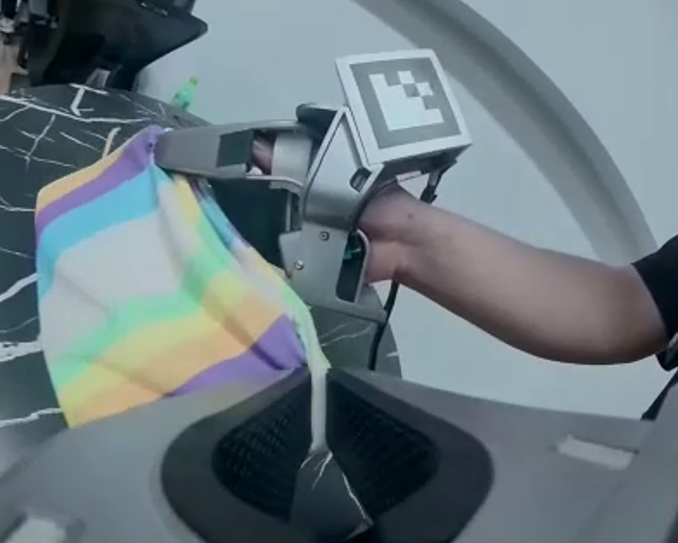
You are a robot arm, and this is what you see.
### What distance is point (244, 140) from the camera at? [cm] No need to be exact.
13 centimetres.

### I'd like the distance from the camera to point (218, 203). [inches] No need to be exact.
7 inches.

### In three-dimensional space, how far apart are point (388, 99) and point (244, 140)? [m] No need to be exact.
0.08 metres.

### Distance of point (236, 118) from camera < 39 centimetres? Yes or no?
No.

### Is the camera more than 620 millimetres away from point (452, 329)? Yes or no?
Yes.

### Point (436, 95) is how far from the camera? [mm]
123 millimetres.

